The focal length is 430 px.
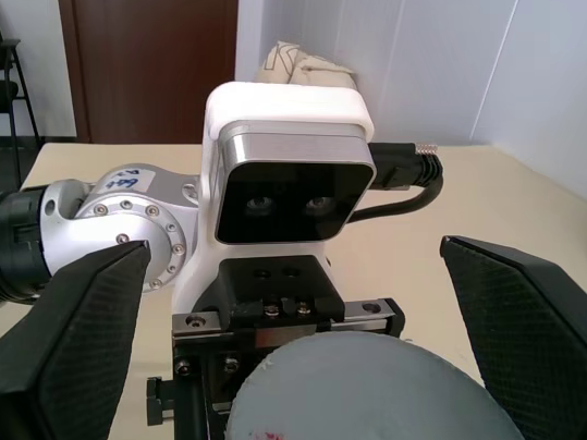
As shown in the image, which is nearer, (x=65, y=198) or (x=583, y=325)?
(x=583, y=325)

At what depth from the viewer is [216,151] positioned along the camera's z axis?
120mm

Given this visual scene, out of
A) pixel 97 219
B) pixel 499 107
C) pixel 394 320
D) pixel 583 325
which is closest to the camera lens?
pixel 583 325

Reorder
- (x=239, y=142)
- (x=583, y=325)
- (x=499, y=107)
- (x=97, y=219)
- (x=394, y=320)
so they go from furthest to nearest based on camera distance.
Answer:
(x=499, y=107)
(x=97, y=219)
(x=394, y=320)
(x=239, y=142)
(x=583, y=325)

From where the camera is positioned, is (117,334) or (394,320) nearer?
(117,334)

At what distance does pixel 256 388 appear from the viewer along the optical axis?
75 mm

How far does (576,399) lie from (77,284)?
3.14 inches

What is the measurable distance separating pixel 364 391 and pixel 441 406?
1.3cm

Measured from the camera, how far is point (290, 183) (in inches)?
4.68

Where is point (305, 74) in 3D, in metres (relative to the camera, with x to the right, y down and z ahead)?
(0.034, -0.433, 1.272)

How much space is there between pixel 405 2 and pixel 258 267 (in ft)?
3.63

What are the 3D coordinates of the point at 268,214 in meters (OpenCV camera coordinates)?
(-0.008, -0.002, 0.129)

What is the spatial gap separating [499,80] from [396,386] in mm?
889

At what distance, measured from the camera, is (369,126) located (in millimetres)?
129

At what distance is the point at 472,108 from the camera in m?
0.89

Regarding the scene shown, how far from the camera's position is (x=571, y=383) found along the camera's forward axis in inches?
2.56

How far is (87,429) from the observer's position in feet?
0.21

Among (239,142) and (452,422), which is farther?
(239,142)

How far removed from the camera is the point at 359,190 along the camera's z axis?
0.13 m

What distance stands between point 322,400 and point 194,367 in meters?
0.06

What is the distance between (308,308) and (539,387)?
6.7cm

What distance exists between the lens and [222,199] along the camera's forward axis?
0.12 meters

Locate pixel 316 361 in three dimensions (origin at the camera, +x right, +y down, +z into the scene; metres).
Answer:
(0.004, 0.026, 0.079)
